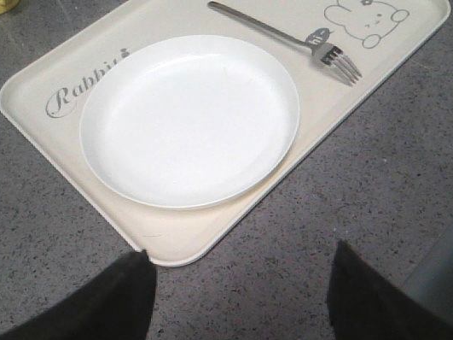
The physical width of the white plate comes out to 18.2 centimetres.
